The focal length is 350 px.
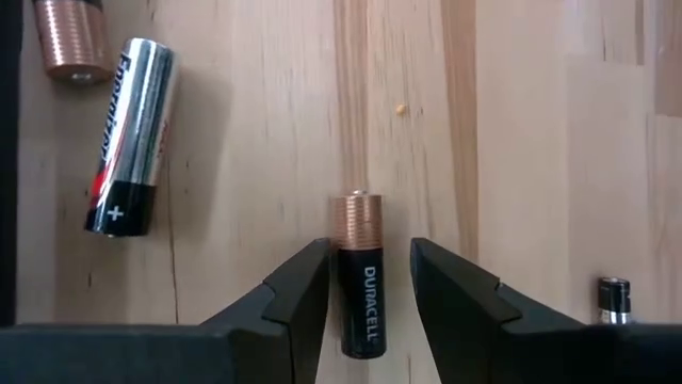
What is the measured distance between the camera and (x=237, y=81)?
10.0 cm

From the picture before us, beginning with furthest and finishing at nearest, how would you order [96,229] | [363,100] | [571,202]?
[571,202]
[363,100]
[96,229]

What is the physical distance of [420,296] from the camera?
97 mm

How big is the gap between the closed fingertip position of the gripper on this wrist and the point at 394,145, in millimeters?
36

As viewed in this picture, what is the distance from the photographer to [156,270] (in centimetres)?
9.2

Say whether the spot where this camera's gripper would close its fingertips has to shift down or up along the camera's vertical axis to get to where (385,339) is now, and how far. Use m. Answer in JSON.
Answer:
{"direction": "down", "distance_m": 0.022}

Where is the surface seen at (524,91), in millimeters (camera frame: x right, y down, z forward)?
(69, -40, 131)

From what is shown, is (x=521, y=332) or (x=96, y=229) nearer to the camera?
(x=521, y=332)

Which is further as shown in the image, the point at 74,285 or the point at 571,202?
the point at 571,202

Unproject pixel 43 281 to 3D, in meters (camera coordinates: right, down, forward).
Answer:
(-0.074, 0.021, 0.085)

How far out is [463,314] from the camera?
0.072 metres

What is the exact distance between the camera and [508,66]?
12.9 cm

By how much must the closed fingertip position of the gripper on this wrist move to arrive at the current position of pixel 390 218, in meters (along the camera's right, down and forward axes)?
(0.005, -0.012, 0.004)

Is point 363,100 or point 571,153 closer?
point 363,100

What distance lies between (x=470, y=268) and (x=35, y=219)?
0.107 metres

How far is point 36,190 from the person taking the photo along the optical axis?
85 mm

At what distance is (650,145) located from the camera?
0.495ft

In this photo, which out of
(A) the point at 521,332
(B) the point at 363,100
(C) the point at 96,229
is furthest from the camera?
(B) the point at 363,100

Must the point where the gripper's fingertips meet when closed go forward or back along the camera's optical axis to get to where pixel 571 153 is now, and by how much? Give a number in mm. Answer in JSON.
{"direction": "forward", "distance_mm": 28}

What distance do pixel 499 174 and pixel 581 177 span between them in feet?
0.134

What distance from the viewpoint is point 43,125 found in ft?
0.279

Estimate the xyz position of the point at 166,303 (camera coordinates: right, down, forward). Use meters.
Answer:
(-0.048, 0.029, 0.093)

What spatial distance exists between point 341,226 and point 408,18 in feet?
0.246

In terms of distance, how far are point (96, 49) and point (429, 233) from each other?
0.358ft

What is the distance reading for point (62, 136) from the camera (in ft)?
0.283

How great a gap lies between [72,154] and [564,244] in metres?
0.166

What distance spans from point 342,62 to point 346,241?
0.185ft
